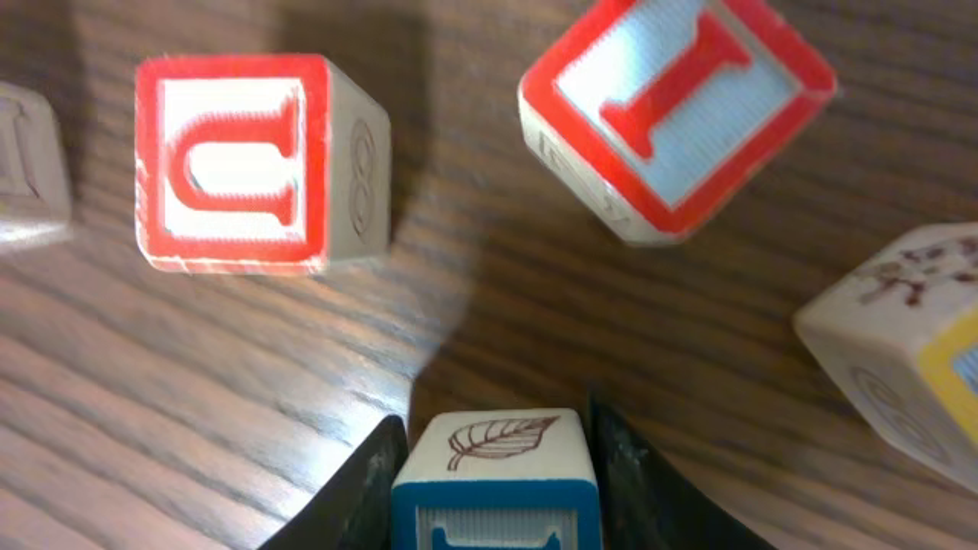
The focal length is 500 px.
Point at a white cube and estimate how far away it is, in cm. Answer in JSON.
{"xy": [494, 483], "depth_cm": 7.0}
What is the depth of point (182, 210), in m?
0.07
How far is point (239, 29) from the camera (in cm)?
10.2
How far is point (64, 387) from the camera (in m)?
0.11
